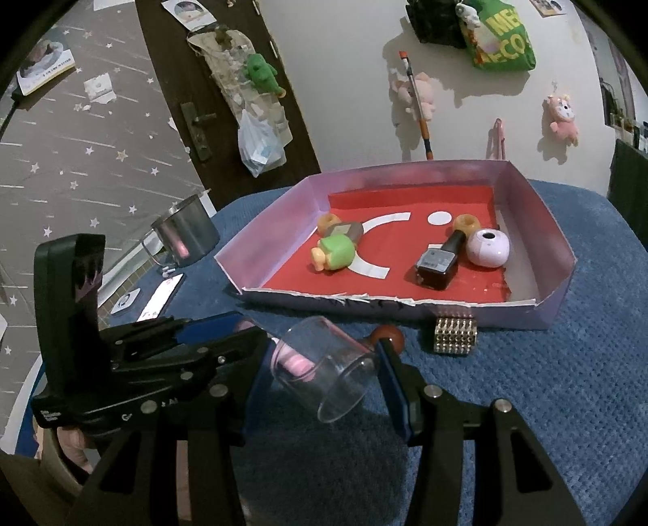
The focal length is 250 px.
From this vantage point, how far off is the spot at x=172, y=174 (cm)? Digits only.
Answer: 64.1
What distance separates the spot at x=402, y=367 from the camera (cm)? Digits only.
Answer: 9.0
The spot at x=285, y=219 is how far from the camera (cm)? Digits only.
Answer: 34.2
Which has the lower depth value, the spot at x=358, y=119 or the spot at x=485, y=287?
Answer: spot at x=485, y=287
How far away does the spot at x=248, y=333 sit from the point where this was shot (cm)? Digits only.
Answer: 15.9
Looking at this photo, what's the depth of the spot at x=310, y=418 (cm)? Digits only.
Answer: 15.7
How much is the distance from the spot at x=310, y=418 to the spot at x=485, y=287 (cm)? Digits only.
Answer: 18.1
